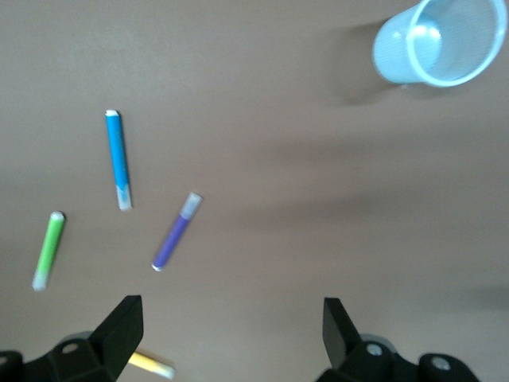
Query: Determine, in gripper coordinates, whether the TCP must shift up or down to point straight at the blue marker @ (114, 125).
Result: Up
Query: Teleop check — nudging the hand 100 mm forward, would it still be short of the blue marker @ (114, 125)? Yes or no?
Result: Yes
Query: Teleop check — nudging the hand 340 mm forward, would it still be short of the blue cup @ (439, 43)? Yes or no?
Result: No
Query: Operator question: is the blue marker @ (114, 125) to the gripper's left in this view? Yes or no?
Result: Yes
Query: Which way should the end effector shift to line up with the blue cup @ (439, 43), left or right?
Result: Right
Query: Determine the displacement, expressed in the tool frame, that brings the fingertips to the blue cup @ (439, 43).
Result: Right 234 mm, then up 214 mm, then forward 228 mm
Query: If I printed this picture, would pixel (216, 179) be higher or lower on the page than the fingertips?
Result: Higher
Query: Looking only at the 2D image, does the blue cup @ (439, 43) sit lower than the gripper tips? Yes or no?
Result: No
